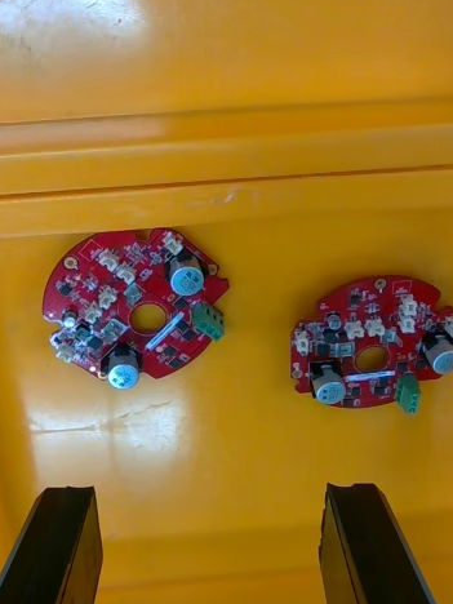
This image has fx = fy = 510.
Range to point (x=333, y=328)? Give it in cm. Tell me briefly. Point (x=333, y=328) sits 27.0 cm from the camera.
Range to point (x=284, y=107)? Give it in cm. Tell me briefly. Point (x=284, y=107) sits 23.2 cm from the camera.
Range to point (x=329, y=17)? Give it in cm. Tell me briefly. Point (x=329, y=17) sits 21.8 cm from the camera.
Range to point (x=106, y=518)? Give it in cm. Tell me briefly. Point (x=106, y=518) sits 33.4 cm from the camera.
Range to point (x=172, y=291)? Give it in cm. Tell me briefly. Point (x=172, y=291) sits 25.8 cm from the camera.
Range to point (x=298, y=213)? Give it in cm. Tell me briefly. Point (x=298, y=213) sits 19.1 cm from the camera.
